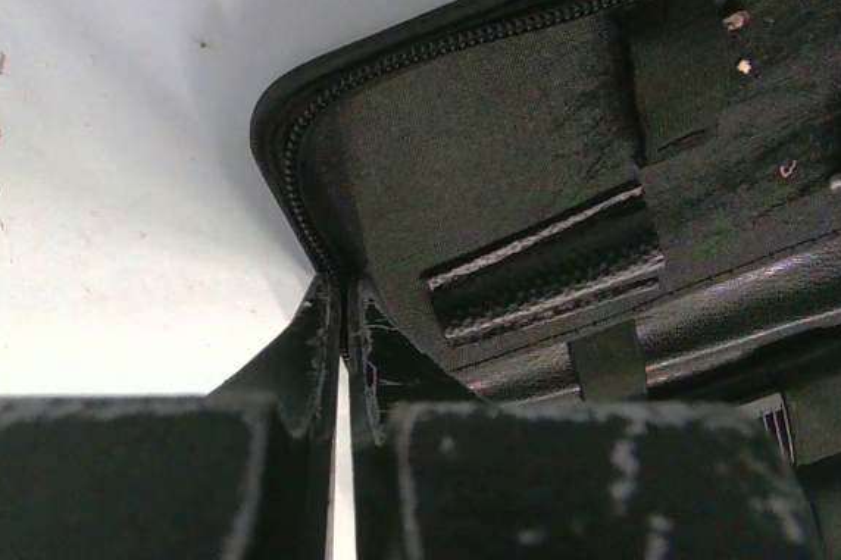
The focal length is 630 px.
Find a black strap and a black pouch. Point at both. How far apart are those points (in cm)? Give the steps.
Black strap: at (682, 63), depth ≈ 12.5 cm
Black pouch: at (622, 177), depth ≈ 14.2 cm
Gap across the image ≈ 2.2 cm
Depth gap = 14.2 - 12.5 = 1.7 cm
Distance = √(gap across the image² + depth gap²) = √(2.2² + 1.7²) = 2.8 cm
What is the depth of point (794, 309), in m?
0.164
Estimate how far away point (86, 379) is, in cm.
16.5
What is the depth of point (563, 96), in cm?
13.0
